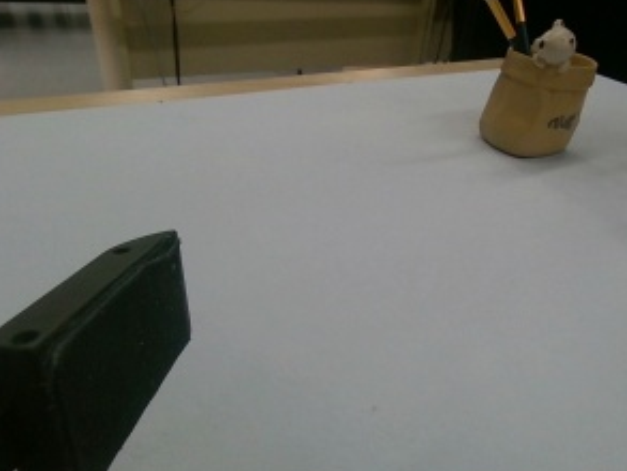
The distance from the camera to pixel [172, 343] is 8.8 cm.
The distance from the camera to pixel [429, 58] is 200.3 cm.
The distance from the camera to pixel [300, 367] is 19.3 cm.
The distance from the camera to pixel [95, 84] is 243.8 cm.
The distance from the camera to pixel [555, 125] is 36.1 cm.
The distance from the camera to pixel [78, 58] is 275.7 cm.
